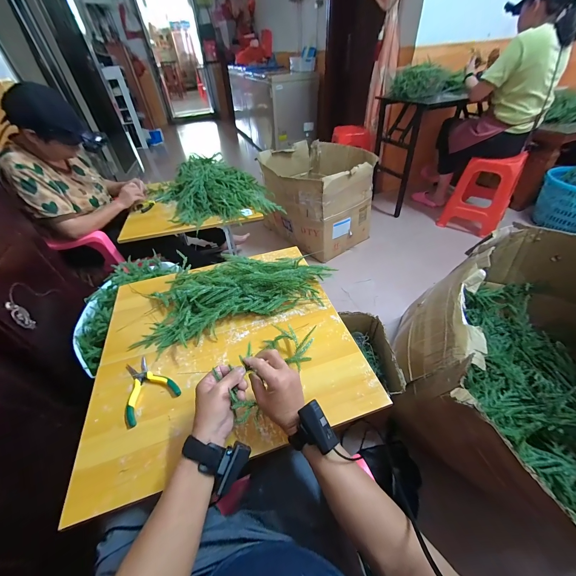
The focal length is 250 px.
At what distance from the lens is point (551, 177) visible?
1573mm

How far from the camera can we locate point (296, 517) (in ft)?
1.499

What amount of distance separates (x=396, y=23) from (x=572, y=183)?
1.486m

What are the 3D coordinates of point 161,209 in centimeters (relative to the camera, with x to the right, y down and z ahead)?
(-57.9, -36.1, 116.6)

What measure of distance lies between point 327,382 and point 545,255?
1037mm

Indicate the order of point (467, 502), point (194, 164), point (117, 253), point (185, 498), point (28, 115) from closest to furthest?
1. point (185, 498)
2. point (467, 502)
3. point (28, 115)
4. point (117, 253)
5. point (194, 164)

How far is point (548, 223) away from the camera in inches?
64.39

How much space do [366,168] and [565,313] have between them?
1.080 metres

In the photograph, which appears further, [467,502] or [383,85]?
[383,85]

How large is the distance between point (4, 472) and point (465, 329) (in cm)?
111.3

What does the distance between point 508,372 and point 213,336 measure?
996 mm

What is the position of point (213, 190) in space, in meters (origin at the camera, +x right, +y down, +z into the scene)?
(-0.323, -0.425, 1.108)

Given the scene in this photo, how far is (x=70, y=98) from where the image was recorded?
1.806m

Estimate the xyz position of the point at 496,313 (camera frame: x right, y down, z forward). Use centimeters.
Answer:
(89.3, 11.0, 109.0)

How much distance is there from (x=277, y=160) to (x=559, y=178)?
1732mm

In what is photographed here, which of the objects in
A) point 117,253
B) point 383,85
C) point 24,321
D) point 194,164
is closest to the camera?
point 24,321

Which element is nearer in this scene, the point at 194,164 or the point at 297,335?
the point at 297,335

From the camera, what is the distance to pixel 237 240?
1.642 metres

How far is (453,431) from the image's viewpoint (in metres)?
0.618

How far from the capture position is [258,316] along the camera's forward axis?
2.272 feet

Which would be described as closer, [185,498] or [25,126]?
[185,498]

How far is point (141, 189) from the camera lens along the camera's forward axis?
1163mm

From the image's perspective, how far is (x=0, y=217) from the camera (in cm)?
66.6
